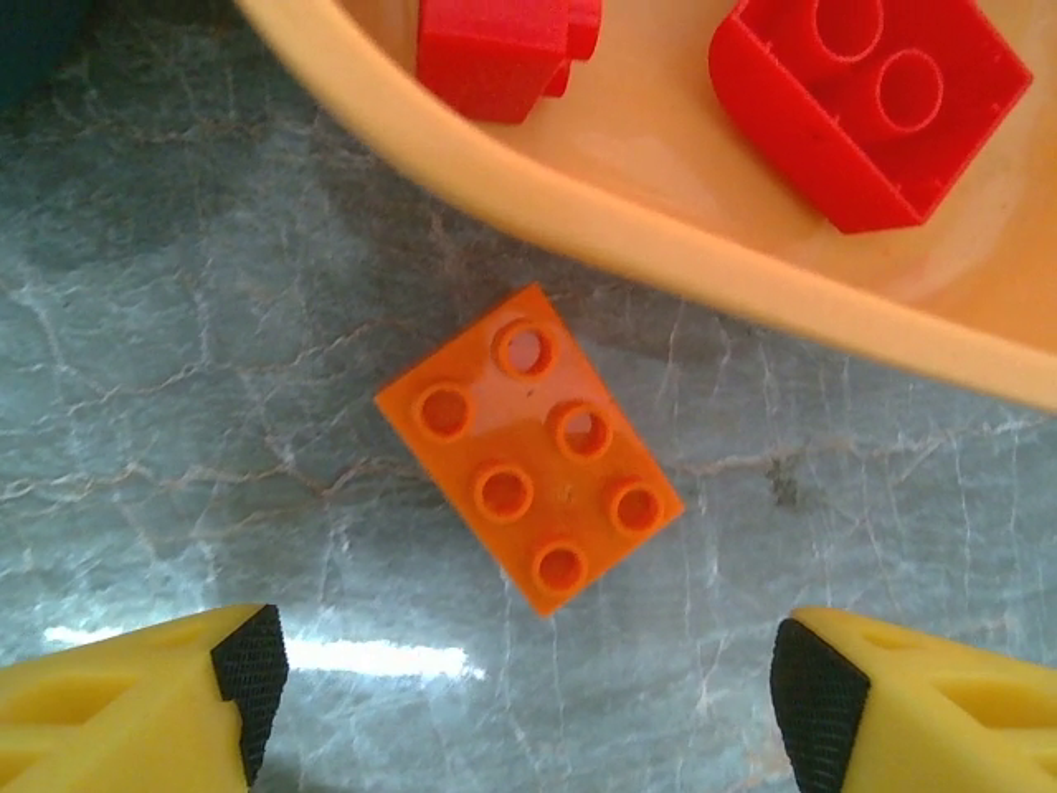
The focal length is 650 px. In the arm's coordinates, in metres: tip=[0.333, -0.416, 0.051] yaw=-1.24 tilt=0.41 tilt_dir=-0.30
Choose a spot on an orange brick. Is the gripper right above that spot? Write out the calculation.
Orange brick: at (507, 417)
Where the gripper would land: (506, 595)
Gap right in the picture ≈ 0.001 m
Gap up in the picture ≈ 0.029 m
Picture right, in the arm's axes = (cos(yaw), sin(yaw)) = (cos(-1.24), sin(-1.24)) = (0.325, -0.946)
Picture up, in the arm's axes = (-sin(yaw), cos(yaw)) = (0.946, 0.325)
Move = gap right × picture right + gap up × picture up = 0.001 × (0.325, -0.946) + 0.029 × (0.946, 0.325) = (0.028, 0.008) m
Target = tip + move = (0.333, -0.416) + (0.028, 0.008) = (0.361, -0.408) m
Length of the move = √(0.028² + 0.008²) = 0.029 m
Lined up (within 0.02 m)? 0.029 ≥ 0.02, so no
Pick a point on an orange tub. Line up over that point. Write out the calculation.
Orange tub: at (630, 174)
Where the gripper would land: (506, 595)
Gap right in the picture ≈ 0.027 m
Gap up in the picture ≈ 0.071 m
Picture right, in the arm's axes = (cos(yaw), sin(yaw)) = (cos(-1.24), sin(-1.24)) = (0.325, -0.946)
Picture up, in the arm's axes = (-sin(yaw), cos(yaw)) = (0.946, 0.325)
Move = gap right × picture right + gap up × picture up = 0.027 × (0.325, -0.946) + 0.071 × (0.946, 0.325) = (0.076, -0.002) m
Target = tip + move = (0.333, -0.416) + (0.076, -0.002) = (0.409, -0.418) m
Length of the move = √(0.076² + (-0.002)²) = 0.076 m
Lined up to begin with (within 0.02 m)? 0.076 ≥ 0.02, so no
